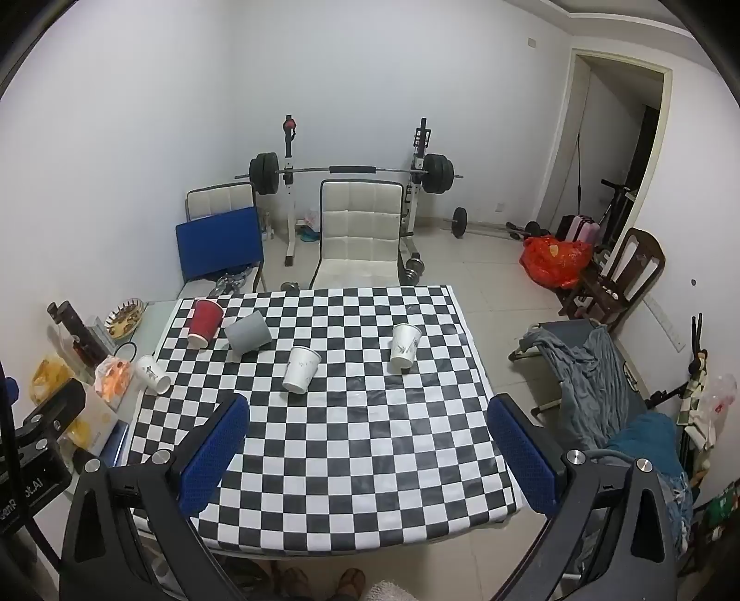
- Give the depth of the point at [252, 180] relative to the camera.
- 1641 millimeters
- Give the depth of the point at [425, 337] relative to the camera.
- 717 millimeters
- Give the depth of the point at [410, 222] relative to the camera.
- 2235 millimeters
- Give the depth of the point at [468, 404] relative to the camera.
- 588 millimeters
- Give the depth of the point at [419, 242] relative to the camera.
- 2342 millimeters
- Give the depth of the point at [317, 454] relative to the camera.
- 495 millimeters
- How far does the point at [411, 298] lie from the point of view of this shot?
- 816 millimeters
